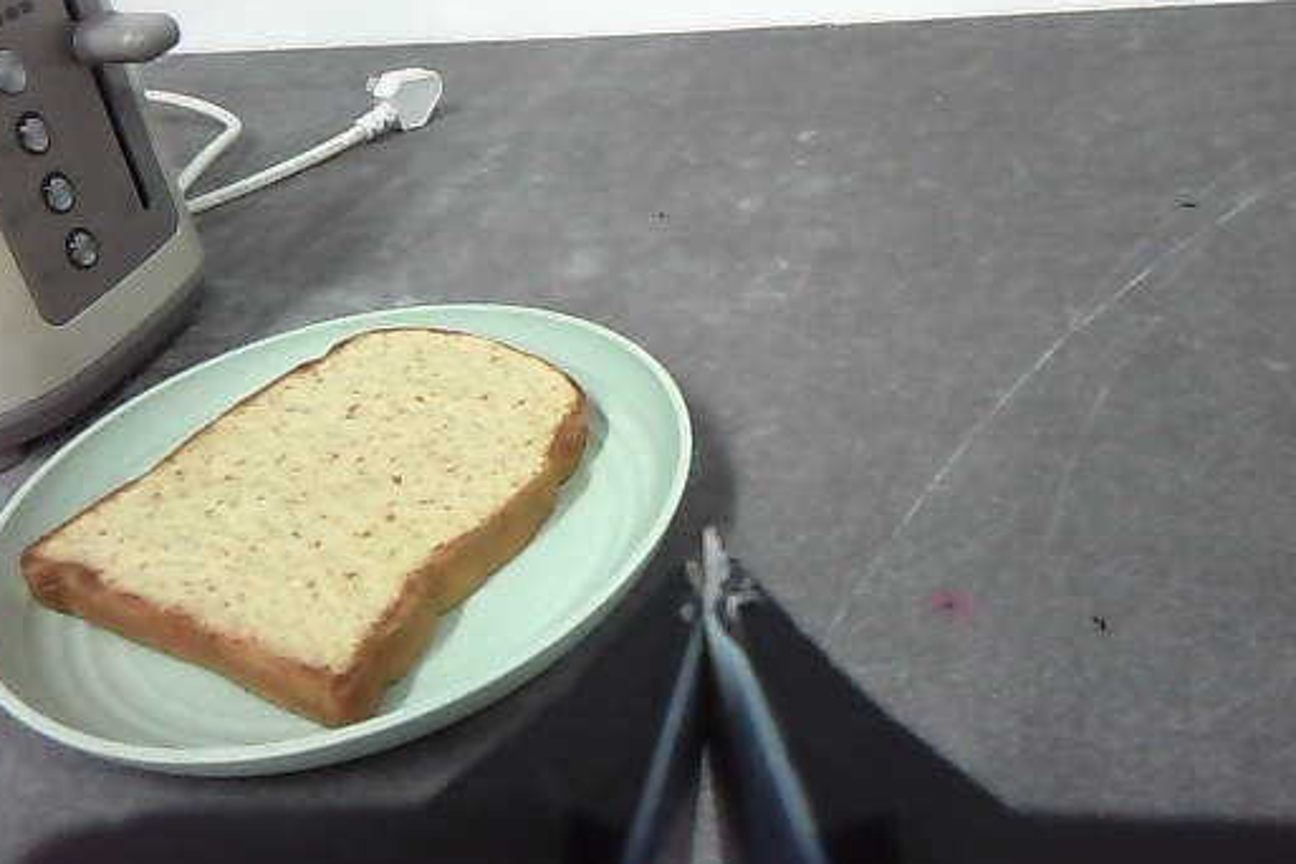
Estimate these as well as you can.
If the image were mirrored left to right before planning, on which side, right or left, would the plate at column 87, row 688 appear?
right
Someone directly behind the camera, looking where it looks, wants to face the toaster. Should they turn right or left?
left
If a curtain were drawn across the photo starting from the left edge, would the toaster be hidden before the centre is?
yes
